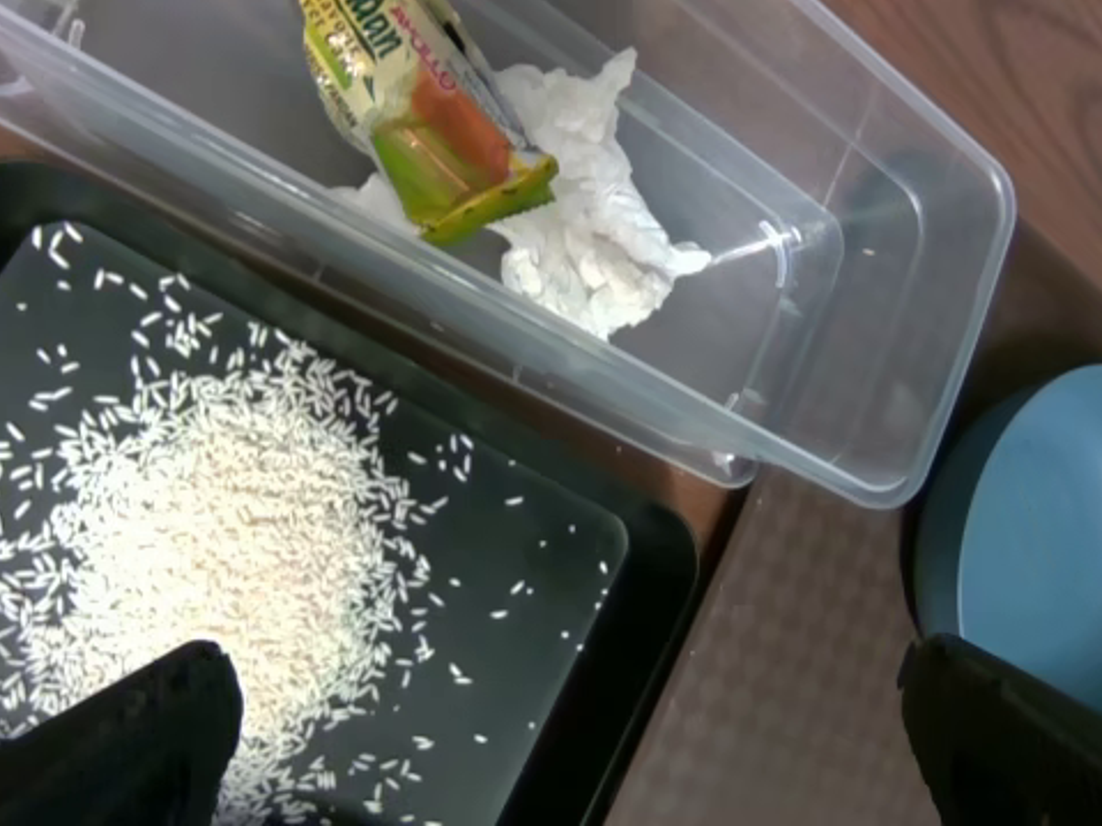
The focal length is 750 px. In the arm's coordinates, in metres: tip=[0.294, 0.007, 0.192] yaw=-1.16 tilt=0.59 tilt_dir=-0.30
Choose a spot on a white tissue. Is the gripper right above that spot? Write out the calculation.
White tissue: pixel (597, 263)
Where the gripper would land: (345, 494)
Gap right in the picture ≈ 0.085 m
Gap up in the picture ≈ 0.086 m
Picture right, in the arm's axes = (cos(yaw), sin(yaw)) = (cos(-1.16), sin(-1.16)) = (0.399, -0.917)
Picture up, in the arm's axes = (-sin(yaw), cos(yaw)) = (0.917, 0.399)
Move = gap right × picture right + gap up × picture up = 0.085 × (0.399, -0.917) + 0.086 × (0.917, 0.399) = (0.113, -0.044) m
Target = tip + move = (0.294, 0.007) + (0.113, -0.044) = (0.407, -0.037) m
Distance to move = √(0.113² + (-0.044)²) = 0.121 m
Lined up (within 0.02 m)? 0.121 ≥ 0.02, so no
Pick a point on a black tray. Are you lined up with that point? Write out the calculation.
Black tray: pixel (567, 755)
Where the gripper would land: (345, 494)
Gap right in the picture ≈ 0.090 m
Gap up in the picture ≈ -0.113 m
Picture right, in the arm's axes = (cos(yaw), sin(yaw)) = (cos(-1.16), sin(-1.16)) = (0.399, -0.917)
Picture up, in the arm's axes = (-sin(yaw), cos(yaw)) = (0.917, 0.399)
Move = gap right × picture right + gap up × picture up = 0.090 × (0.399, -0.917) + (-0.113) × (0.917, 0.399) = (-0.068, -0.128) m
Target = tip + move = (0.294, 0.007) + (-0.068, -0.128) = (0.226, -0.121) m
Distance to move = √((-0.068)² + (-0.128)²) = 0.145 m
Lined up (within 0.02 m)? 0.145 ≥ 0.02, so no
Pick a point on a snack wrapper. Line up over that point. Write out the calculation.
Snack wrapper: pixel (399, 65)
Where the gripper would land: (345, 494)
Gap right in the picture ≈ 0.006 m
Gap up in the picture ≈ 0.135 m
Picture right, in the arm's axes = (cos(yaw), sin(yaw)) = (cos(-1.16), sin(-1.16)) = (0.399, -0.917)
Picture up, in the arm's axes = (-sin(yaw), cos(yaw)) = (0.917, 0.399)
Move = gap right × picture right + gap up × picture up = 0.006 × (0.399, -0.917) + 0.135 × (0.917, 0.399) = (0.126, 0.048) m
Target = tip + move = (0.294, 0.007) + (0.126, 0.048) = (0.420, 0.055) m
Distance to move = √(0.126² + 0.048²) = 0.135 m
Lined up before the move (within 0.02 m)? 0.135 ≥ 0.02, so no
